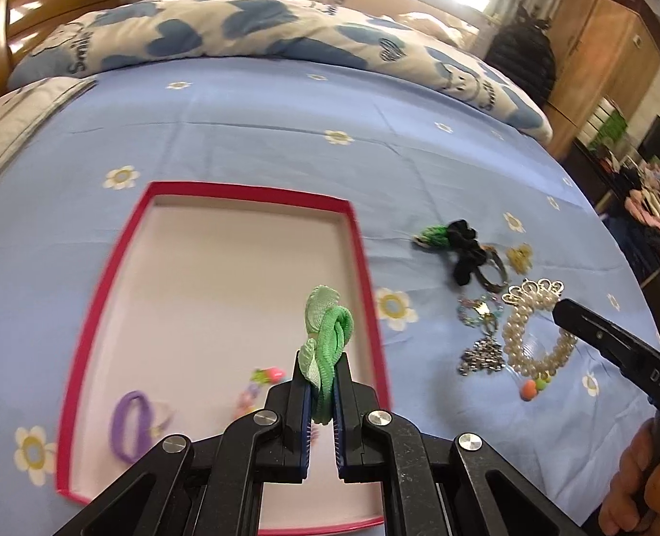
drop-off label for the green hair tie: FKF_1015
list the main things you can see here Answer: bed, red-rimmed tray, hair ties, beaded bracelets, black grippers, rolled-up blanket, wooden cabinet
Distance, the red-rimmed tray at 363,278 to the bed at 510,166? Answer: 62.7 cm
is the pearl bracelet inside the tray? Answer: No, it's lying on the bed sheet to the right of the tray.
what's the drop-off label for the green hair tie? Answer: FKF_1015
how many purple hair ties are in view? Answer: one
